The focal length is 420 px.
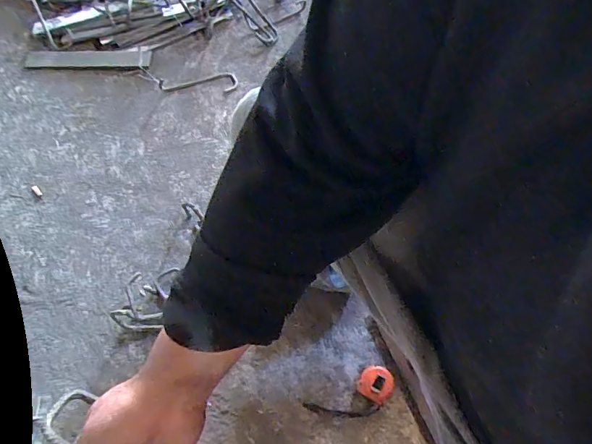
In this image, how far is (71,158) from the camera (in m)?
1.023

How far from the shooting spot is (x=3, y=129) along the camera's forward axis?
3.462 ft

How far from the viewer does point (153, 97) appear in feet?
3.531

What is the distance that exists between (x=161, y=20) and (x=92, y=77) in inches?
9.47

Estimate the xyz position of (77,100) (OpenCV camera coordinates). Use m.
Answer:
(-0.570, -0.317, 1.087)

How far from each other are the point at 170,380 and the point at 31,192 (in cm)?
81.6

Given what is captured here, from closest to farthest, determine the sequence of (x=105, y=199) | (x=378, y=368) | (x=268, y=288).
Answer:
(x=268, y=288), (x=378, y=368), (x=105, y=199)

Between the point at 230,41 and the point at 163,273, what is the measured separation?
670 mm

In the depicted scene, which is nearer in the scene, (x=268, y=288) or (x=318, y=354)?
(x=268, y=288)

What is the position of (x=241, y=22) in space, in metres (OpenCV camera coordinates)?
(-0.153, -0.558, 1.168)

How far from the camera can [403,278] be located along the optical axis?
0.413m

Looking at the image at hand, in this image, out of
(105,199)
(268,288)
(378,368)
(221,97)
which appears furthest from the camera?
(221,97)

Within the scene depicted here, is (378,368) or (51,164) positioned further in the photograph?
(51,164)

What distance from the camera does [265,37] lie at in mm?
1151

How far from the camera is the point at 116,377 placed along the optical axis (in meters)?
0.816

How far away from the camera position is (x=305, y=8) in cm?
119.7

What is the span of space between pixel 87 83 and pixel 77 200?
13.56 inches

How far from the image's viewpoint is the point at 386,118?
0.910ft

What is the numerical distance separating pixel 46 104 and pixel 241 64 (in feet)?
1.693

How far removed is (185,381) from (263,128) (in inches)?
9.08

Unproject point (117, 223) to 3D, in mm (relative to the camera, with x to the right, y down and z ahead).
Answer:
(-402, 2, 942)

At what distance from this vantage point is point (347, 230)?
341 mm
